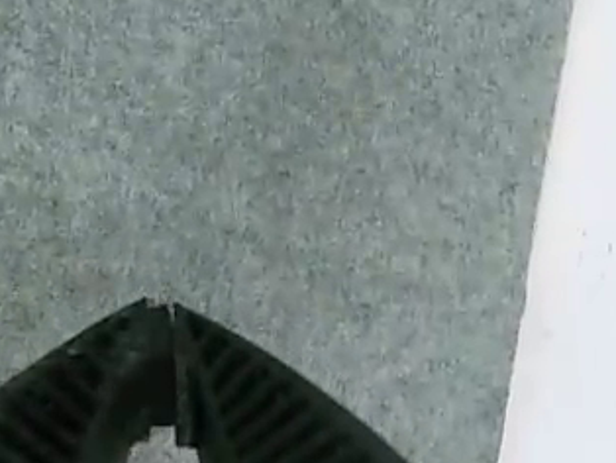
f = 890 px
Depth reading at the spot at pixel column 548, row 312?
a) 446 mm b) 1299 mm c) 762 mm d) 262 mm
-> a
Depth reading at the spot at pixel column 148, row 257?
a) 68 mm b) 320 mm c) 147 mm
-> b
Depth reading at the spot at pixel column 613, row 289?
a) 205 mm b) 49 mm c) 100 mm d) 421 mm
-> d
